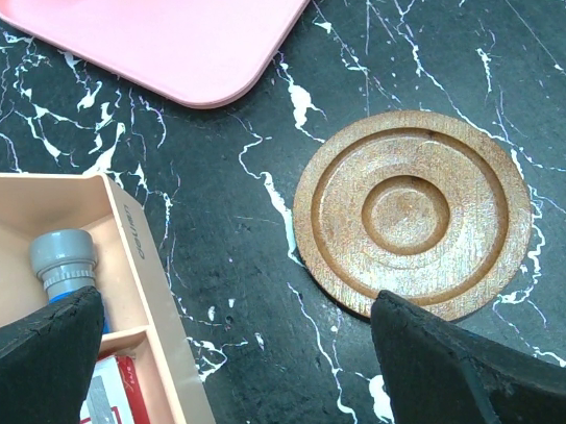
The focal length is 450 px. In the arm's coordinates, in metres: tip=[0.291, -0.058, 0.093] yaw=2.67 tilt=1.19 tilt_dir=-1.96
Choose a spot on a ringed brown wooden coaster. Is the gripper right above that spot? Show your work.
Ringed brown wooden coaster: pixel (412, 201)
Spot straight below the gripper: (270, 327)
Gap right in the image ~ 0.073 m
Gap up in the image ~ 0.059 m
Image right, in the arm's axes = (cos(yaw), sin(yaw)) = (cos(2.67), sin(2.67)) = (-0.891, 0.454)
Image up, in the arm's axes = (-sin(yaw), cos(yaw)) = (-0.454, -0.891)
Move = gap right * image right + gap up * image up = 0.073 * (-0.891, 0.454) + 0.059 * (-0.454, -0.891) = (-0.092, -0.019) m
Goal = tip + move = (0.291, -0.058) + (-0.092, -0.019) = (0.199, -0.077) m
Length of the move = sqrt((-0.092)**2 + (-0.019)**2) = 0.094 m
Lined up (within 0.02 m)? 0.094 >= 0.02, so no
